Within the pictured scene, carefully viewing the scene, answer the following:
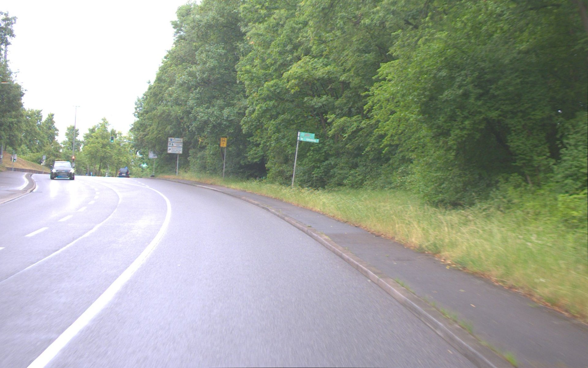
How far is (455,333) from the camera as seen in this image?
9096 mm

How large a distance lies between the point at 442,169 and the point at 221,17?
149ft

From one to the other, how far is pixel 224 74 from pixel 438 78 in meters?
48.1

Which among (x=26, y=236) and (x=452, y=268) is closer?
(x=452, y=268)

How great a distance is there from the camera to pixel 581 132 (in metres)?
23.1

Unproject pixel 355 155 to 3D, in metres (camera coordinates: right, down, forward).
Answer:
(2.84, -1.12, 46.83)

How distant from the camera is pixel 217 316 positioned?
1071cm

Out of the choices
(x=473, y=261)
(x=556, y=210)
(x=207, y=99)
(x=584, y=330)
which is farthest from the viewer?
(x=207, y=99)

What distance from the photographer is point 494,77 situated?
23.8 m

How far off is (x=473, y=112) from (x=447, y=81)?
3.13 ft

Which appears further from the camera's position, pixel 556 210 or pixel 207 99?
pixel 207 99

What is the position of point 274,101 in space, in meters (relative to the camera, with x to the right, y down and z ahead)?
(-0.87, -3.90, 52.58)

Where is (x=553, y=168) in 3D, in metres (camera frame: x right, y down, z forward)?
(5.68, -0.26, 22.84)

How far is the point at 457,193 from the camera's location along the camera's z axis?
26.8 m

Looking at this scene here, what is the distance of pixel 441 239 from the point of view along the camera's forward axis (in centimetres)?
1778

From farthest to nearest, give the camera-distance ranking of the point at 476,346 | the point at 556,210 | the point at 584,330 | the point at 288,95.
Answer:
the point at 288,95, the point at 556,210, the point at 584,330, the point at 476,346

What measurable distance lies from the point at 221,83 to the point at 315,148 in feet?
84.8

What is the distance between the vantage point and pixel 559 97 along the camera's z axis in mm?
23830

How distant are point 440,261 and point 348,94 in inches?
1278

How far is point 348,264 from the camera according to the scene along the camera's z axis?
53.6ft

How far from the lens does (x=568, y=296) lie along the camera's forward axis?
1074cm

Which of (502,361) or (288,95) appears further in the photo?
(288,95)

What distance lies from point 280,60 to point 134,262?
33.5 m
